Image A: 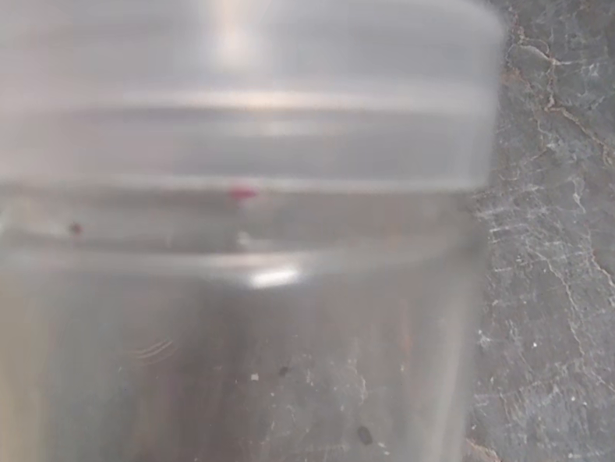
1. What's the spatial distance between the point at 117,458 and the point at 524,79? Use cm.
38.5
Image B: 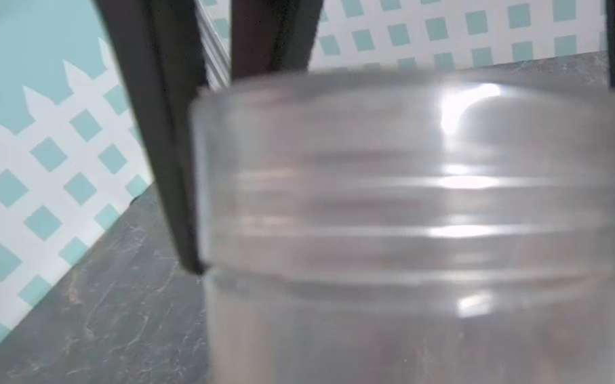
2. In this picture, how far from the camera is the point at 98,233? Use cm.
70.8
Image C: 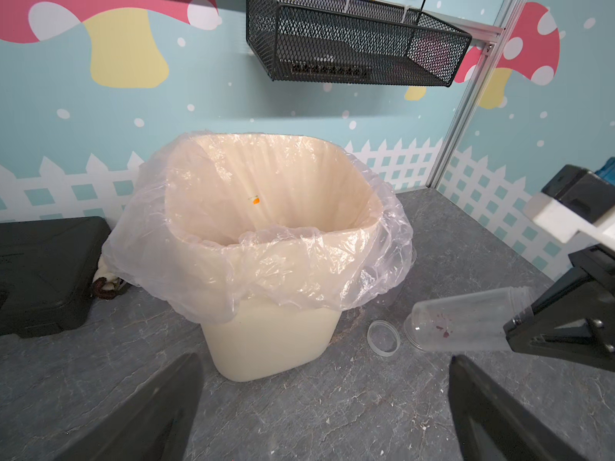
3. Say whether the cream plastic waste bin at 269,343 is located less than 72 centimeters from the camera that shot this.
Yes.
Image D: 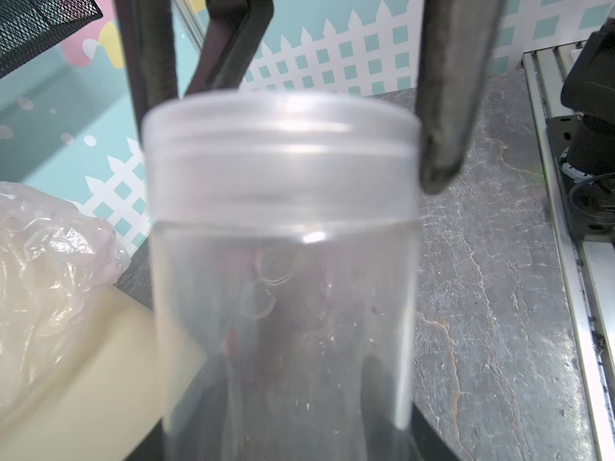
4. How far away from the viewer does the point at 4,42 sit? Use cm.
36.8
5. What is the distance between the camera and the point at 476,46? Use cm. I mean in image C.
66.6
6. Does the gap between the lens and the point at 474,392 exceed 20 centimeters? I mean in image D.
Yes.
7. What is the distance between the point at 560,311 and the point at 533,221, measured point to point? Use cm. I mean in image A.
5.7
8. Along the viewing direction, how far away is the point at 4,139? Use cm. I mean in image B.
63.5
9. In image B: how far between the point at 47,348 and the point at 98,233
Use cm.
21.8
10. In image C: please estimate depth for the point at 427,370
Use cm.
41.2
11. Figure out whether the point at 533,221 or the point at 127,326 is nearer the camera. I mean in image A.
point at 127,326
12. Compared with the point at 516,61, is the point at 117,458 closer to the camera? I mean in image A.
Yes.
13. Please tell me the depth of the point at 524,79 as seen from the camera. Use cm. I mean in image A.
38.8
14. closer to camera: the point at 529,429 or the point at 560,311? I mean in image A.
point at 529,429
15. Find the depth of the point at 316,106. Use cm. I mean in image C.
59.2
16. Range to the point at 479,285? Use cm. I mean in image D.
29.4
